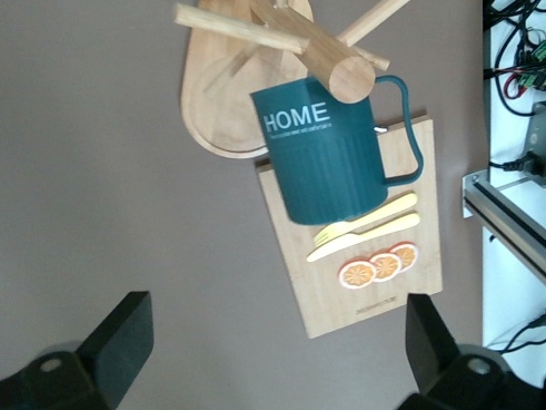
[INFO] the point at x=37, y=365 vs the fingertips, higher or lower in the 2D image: lower
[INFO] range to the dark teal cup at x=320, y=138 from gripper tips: 12.9 cm
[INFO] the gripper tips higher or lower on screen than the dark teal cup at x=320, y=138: lower
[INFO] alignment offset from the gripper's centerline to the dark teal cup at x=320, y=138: right by 1.9 cm / up by 6.3 cm
